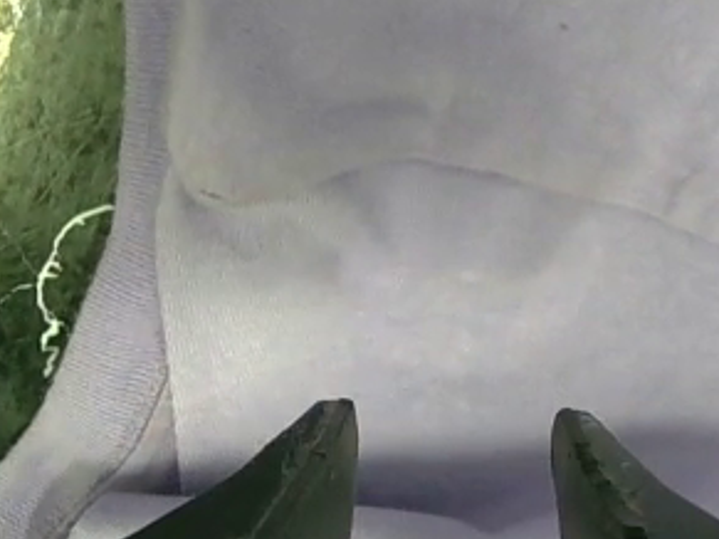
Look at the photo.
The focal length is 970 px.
Q1. Relative to the camera, is point (547, 399) nearer than point (443, 8)?
A1. No.

Q2. the depth at point (559, 105)? Report lengths in millimetres. Number only.
A2. 162

Q3. At what distance from the camera does point (102, 485) appear? Report lengths in millimetres. Number only.
A3. 197

Q4. Camera-to-point (72, 401) range? Report lengths in millimetres. Number only.
A4. 183

Q5. Need depth of point (571, 194) from the camera. Report lengths in millimetres. Number only.
A5. 168

Q6. What's the distance between point (102, 485) and point (571, 194)? Report lengths in millimetres. Number only.
A6. 109

Q7. Find the distance between point (371, 132) and point (443, 8). Report lengths in millimetres. Number only.
A7. 24

